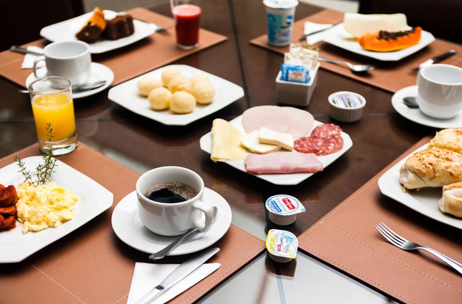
(1) width of the glass of orange juice at pixel x=53, y=114, in cm? Roughly is fine. Answer in a sentence.
Solution: For the glass of orange juice at pixel x=53, y=114, the width is 6 centimeters.
(2) Could you tell me how far apart the slice of ham at pixel x=282, y=163 and the square white plate at pixel x=278, y=177 really are, in cm? Roughly is fine. Answer in a sentence.
Solution: The slice of ham at pixel x=282, y=163 and the square white plate at pixel x=278, y=177 are 3 centimeters apart.
(3) Planning a pinch grasp: is the white ceramic coffee cup at pixel x=173, y=211 narrower than the 5 centimeters finger gap?
Solution: Nope.
(4) Quick one: depth of the white ceramic coffee cup at pixel x=173, y=211, in cm? Roughly is fine. Answer in a sentence.
Solution: The range from the camera to the white ceramic coffee cup at pixel x=173, y=211 is 82 centimeters.
